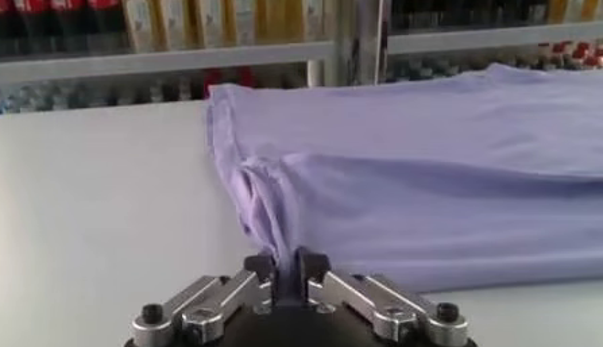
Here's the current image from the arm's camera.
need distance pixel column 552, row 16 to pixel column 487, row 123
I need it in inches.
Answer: 34.7 inches.
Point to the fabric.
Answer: column 460, row 173
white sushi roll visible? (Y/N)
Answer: N.
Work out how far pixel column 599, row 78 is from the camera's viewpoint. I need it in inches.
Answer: 19.6 inches.
